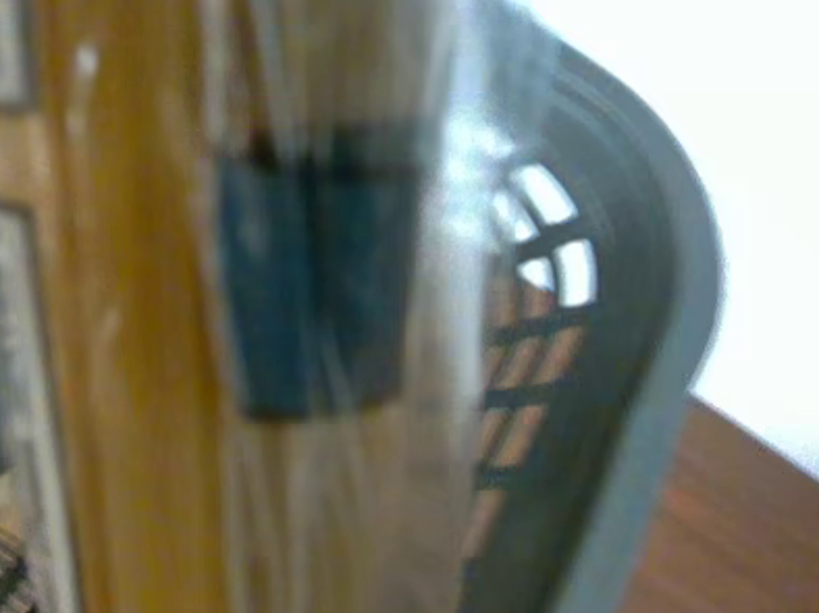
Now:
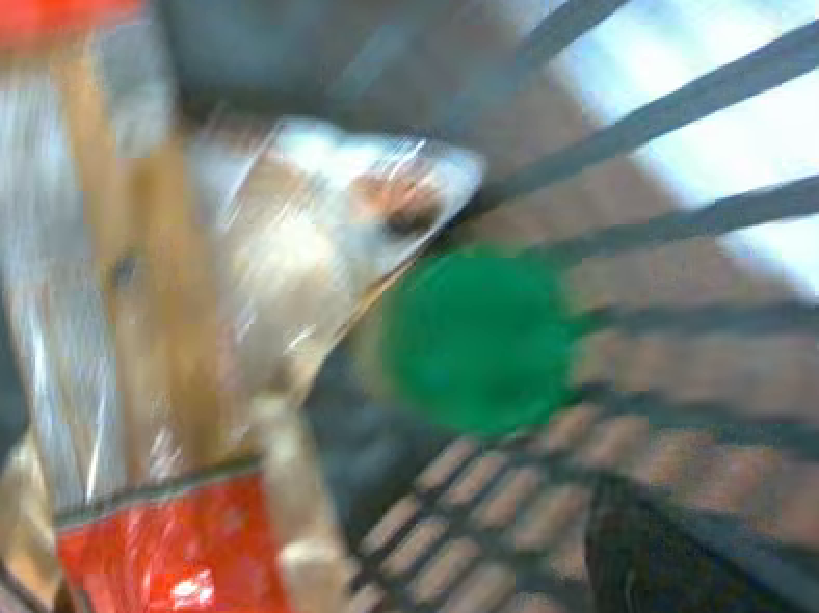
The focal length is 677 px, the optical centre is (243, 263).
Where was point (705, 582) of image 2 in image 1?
on the gripper
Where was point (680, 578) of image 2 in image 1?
on the gripper
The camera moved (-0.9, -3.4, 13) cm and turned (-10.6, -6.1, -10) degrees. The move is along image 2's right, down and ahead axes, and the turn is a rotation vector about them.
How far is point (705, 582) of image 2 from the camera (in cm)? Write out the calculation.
Same point in image 1: it moves with the camera, so can't triangulate
Depth ≈ 6.8 cm
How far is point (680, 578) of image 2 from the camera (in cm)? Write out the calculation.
Same point in image 1: it moves with the camera, so can't triangulate
Depth ≈ 7.0 cm
